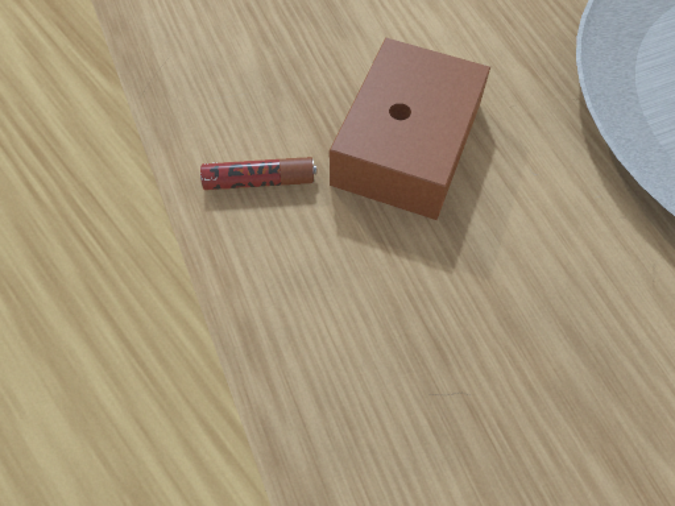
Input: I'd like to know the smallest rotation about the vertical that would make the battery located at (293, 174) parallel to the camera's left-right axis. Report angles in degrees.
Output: Roughly 5 degrees
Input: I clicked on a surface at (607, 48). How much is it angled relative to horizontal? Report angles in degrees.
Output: Roughly 19 degrees
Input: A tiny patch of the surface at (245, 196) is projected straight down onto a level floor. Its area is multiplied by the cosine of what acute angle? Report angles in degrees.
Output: Roughly 0 degrees
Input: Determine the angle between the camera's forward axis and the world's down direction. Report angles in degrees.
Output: Roughly 29 degrees
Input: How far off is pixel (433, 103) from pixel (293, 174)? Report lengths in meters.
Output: Roughly 0.06 metres
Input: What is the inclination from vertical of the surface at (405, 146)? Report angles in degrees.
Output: Roughly 90 degrees
